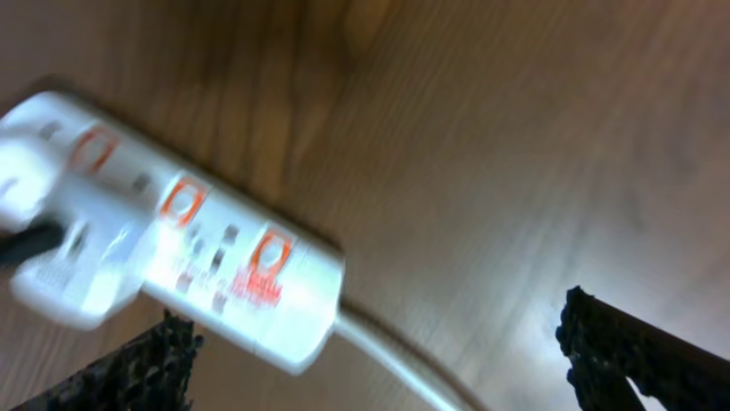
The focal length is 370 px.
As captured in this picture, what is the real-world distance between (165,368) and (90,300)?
0.407 feet

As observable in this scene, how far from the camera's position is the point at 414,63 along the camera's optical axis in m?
0.193

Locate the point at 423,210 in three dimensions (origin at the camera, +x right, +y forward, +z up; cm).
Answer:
(3.5, 20.8, -0.4)

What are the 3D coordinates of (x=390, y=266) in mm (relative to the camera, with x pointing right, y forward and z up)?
(17, 216, -36)

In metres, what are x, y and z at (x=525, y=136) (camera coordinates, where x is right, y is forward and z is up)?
(0.086, 0.195, 0.036)

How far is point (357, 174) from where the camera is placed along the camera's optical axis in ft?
0.680

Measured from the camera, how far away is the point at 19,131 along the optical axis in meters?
0.188

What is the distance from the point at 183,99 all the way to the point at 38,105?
0.072 meters

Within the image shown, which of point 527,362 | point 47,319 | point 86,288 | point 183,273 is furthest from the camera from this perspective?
point 47,319

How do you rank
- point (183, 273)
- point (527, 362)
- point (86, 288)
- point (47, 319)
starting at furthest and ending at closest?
1. point (47, 319)
2. point (527, 362)
3. point (183, 273)
4. point (86, 288)

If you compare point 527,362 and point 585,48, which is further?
point 527,362

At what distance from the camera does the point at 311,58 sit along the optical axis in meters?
0.198

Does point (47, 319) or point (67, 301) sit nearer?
point (67, 301)

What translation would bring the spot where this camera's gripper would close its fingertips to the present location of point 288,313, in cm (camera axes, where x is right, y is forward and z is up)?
(-3.9, 10.2, -2.3)

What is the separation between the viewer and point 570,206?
0.658 feet

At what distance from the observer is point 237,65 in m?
0.202

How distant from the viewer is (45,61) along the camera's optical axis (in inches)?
8.28

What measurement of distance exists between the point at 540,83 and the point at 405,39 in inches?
2.88

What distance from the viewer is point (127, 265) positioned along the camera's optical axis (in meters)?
0.178

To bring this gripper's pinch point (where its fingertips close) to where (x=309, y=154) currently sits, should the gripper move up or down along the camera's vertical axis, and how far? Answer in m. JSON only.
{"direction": "up", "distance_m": 0.062}

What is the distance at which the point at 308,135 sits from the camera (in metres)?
0.206

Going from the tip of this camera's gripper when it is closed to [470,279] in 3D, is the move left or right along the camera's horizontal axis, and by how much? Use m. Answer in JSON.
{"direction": "right", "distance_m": 0.063}

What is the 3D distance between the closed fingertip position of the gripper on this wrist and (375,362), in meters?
0.148

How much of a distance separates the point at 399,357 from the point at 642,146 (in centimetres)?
17.8

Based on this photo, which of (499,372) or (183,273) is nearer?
(183,273)

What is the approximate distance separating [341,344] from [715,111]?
0.776ft

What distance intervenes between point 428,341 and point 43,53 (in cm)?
28.0
